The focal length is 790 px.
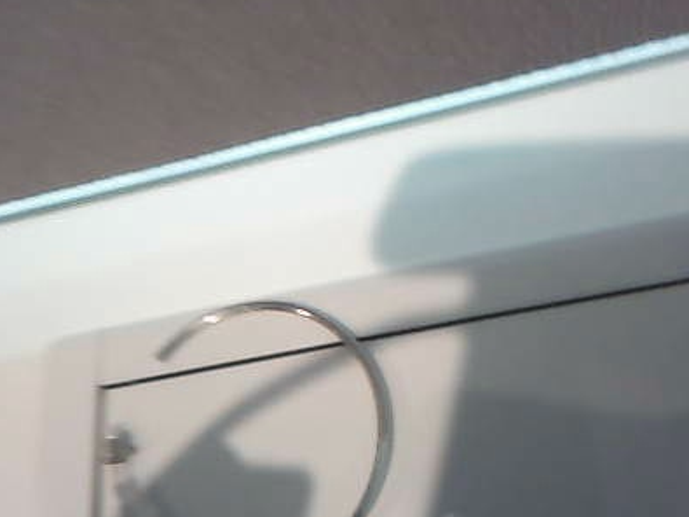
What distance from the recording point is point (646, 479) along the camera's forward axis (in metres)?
0.140

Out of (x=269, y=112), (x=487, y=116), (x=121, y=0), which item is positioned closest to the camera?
(x=121, y=0)

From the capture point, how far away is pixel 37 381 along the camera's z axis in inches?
7.02

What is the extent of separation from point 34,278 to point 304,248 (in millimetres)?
69

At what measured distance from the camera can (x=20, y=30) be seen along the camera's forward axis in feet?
0.376

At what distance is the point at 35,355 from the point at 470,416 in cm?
10.0

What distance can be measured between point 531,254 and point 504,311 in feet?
0.042

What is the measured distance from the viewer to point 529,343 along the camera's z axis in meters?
0.153

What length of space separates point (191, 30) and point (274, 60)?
16 millimetres

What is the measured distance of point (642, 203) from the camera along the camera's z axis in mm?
158

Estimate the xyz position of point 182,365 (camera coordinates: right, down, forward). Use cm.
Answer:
(-3.5, 2.3, 17.0)

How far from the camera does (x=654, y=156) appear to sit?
0.526 ft

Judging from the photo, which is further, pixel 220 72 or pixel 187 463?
pixel 187 463

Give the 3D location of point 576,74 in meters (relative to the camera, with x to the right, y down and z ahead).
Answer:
(0.049, -0.039, 0.169)

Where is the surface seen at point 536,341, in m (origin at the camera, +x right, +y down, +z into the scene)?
(0.036, 0.016, 0.153)

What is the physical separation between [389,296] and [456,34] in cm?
5.6

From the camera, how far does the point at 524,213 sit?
0.163 m

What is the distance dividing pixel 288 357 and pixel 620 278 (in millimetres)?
67

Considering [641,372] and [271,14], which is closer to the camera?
[271,14]

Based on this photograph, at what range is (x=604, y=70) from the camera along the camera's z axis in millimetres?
168

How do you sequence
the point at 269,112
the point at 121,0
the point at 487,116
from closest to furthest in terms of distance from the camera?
the point at 121,0
the point at 269,112
the point at 487,116

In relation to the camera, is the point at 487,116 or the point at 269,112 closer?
the point at 269,112

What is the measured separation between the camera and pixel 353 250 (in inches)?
6.69
